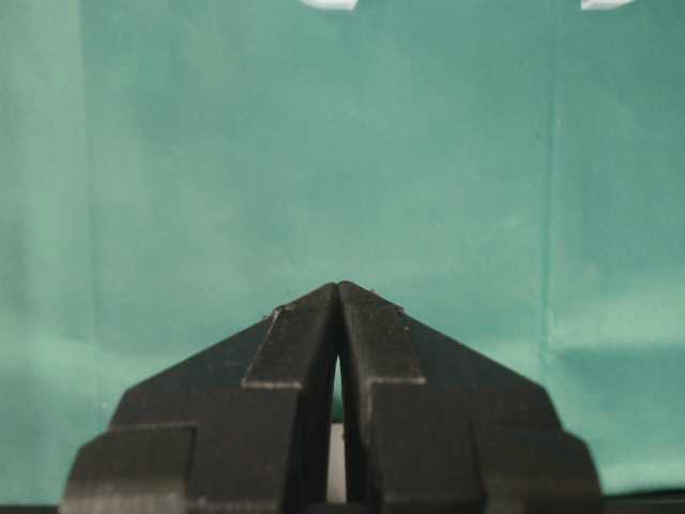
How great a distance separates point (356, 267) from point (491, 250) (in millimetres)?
73

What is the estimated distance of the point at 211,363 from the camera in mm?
90

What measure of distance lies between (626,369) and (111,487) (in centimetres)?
36.7

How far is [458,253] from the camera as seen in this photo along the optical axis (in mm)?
370

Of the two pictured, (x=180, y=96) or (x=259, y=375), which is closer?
(x=259, y=375)

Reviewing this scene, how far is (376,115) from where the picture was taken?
1.175ft

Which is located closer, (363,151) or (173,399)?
(173,399)

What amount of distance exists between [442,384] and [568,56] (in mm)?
321

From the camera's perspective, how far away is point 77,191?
1.158ft

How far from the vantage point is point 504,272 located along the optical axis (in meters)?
0.373

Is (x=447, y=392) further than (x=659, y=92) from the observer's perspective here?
No

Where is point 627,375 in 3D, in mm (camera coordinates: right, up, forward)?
(160, -60, 384)

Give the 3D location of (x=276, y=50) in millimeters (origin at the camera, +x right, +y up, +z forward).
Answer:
(-31, 109, 351)

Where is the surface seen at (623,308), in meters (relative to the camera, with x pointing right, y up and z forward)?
(0.155, -0.023, 0.379)

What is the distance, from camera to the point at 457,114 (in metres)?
0.361

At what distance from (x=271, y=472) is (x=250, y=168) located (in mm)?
300

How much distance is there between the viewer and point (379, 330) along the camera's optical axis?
104 mm

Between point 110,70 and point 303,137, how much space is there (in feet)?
0.332

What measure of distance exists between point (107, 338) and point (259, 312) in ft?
0.264

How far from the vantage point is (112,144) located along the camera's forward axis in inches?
13.83

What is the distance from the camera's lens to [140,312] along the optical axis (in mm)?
363
